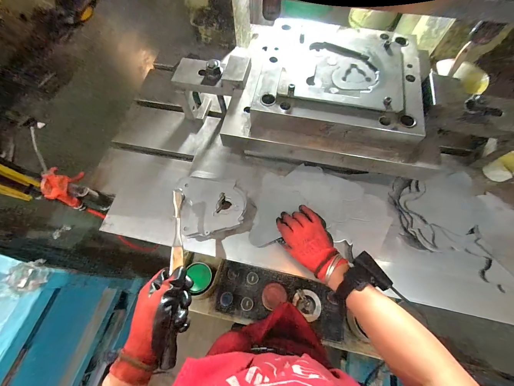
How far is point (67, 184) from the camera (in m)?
0.533
